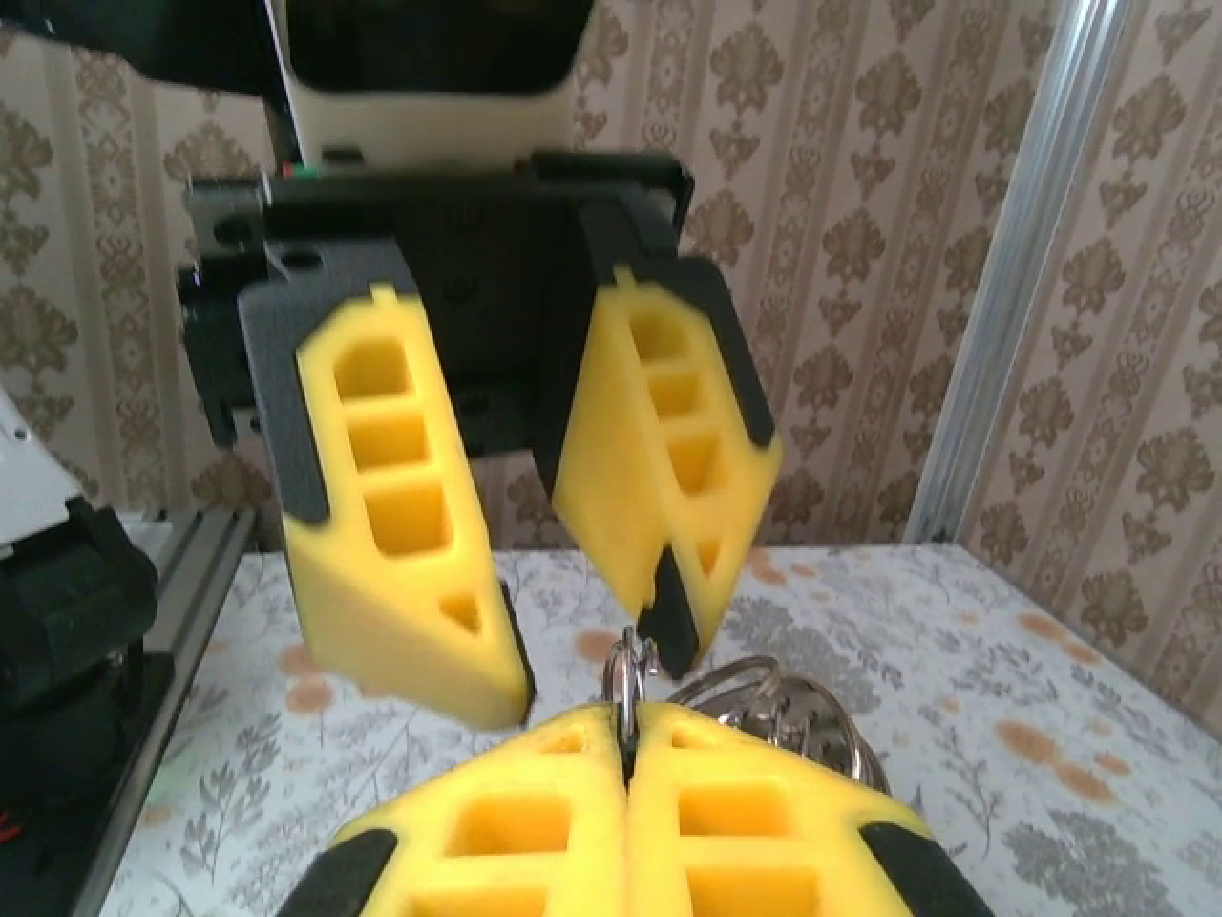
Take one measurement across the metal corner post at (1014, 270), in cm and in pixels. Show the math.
Physical span ≈ 5.7 cm
Endpoints: (985, 262), (1042, 279)
Span in pixels = √((1042 − 985)² + (279 − 262)²) = 59 px
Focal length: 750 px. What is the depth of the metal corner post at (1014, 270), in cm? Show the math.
Distance = focal length × physical span / span in pixels = 750 × 5.7 / 59 = 72.5 cm
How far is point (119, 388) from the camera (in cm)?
61.2
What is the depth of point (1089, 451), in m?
0.695
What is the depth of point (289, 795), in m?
0.398
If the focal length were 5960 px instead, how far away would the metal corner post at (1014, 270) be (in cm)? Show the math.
Distance = focal length × physical span / span in pixels = 5960 × 5.7 / 59 = 575.8 cm
